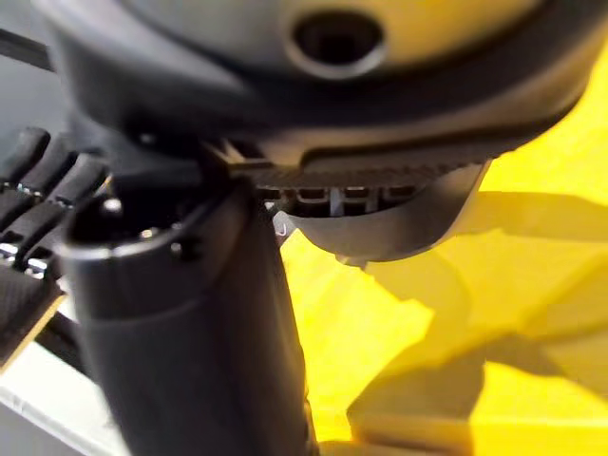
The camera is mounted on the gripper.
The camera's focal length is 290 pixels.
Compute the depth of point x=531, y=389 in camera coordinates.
112 millimetres
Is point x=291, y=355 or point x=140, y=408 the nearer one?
point x=140, y=408
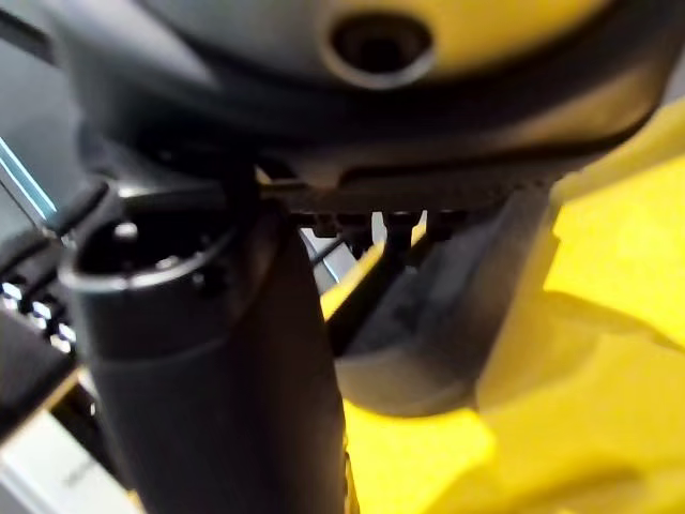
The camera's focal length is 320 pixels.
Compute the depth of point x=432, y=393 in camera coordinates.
146 millimetres
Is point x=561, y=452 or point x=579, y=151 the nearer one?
point x=579, y=151
